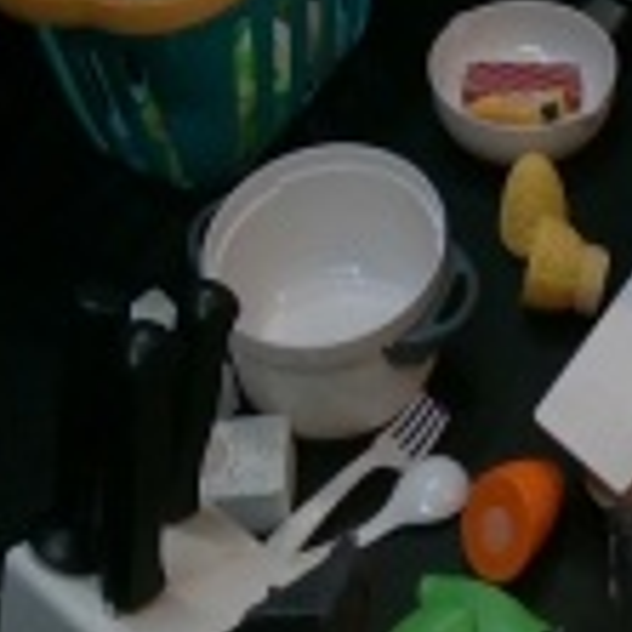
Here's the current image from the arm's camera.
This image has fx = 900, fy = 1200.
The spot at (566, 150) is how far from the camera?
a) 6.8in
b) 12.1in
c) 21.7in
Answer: c) 21.7in
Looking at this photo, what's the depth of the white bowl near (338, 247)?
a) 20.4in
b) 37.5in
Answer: a) 20.4in
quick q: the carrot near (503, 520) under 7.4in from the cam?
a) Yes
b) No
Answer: b) No
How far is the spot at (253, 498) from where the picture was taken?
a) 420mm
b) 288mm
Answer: a) 420mm
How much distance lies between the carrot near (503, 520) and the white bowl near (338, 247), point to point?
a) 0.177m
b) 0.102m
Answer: a) 0.177m
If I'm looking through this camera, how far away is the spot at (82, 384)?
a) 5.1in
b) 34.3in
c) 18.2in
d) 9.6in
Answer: d) 9.6in
